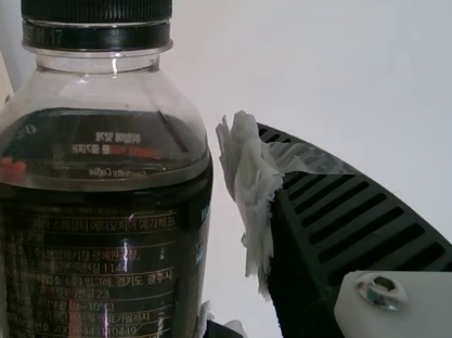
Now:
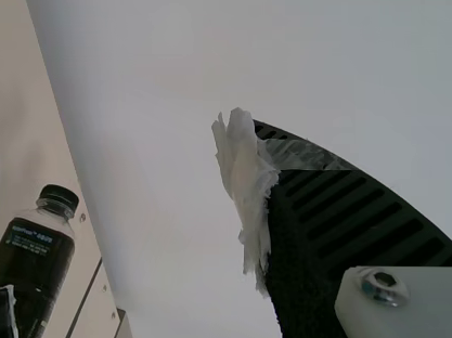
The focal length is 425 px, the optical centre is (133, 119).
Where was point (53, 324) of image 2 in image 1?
out of view
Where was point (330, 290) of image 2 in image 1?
on the gripper
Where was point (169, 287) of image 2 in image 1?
hidden
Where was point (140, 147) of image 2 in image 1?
hidden
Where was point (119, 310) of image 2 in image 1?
hidden
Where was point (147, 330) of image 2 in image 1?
hidden
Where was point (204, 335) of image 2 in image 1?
hidden
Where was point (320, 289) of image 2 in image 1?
on the gripper
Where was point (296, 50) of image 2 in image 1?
out of view
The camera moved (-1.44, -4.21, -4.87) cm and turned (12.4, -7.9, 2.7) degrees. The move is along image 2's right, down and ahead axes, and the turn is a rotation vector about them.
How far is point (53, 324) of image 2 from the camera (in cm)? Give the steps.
Same point in image 1: out of view, so can't triangulate
Depth by eye ≈ 66.3 cm
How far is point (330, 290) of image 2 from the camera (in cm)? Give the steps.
Same point in image 1: it moves with the camera, so can't triangulate
Depth by eye ≈ 7.1 cm
